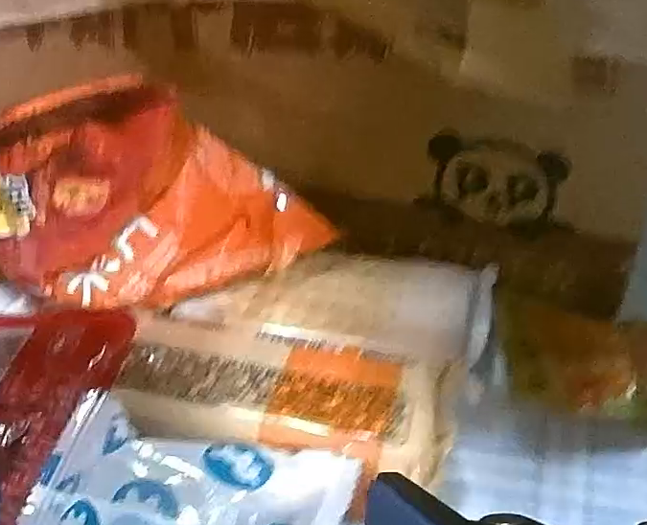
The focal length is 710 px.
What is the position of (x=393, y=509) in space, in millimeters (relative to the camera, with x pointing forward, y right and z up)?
(111, 12, -39)

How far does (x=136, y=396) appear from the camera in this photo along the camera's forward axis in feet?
0.622

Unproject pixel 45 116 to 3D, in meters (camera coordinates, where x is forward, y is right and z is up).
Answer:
(0.181, -0.074, 0.041)

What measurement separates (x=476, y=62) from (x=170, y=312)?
0.412 feet

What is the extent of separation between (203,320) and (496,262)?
10.5cm

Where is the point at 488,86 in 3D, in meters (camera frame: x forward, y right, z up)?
(0.215, 0.053, 0.054)

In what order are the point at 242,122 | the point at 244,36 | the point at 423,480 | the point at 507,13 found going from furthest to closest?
the point at 242,122 → the point at 244,36 → the point at 507,13 → the point at 423,480

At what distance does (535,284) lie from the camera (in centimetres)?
25.1

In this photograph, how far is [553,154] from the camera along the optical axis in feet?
0.727

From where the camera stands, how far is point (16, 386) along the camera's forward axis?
19.1 centimetres

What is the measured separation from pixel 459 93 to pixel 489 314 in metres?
0.074

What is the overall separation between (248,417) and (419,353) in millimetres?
58

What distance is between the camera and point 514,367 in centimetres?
22.2

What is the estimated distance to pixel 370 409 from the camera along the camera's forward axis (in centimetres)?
18.5

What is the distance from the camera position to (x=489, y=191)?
9.31 inches

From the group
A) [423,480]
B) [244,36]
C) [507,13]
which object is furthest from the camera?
[244,36]

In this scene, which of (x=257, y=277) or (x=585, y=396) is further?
(x=257, y=277)

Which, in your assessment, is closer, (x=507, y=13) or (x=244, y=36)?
(x=507, y=13)

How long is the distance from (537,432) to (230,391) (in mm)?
98

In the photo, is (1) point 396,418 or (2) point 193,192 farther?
(2) point 193,192

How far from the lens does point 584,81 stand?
8.05 inches

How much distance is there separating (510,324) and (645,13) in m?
0.111

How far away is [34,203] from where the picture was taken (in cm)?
18.5
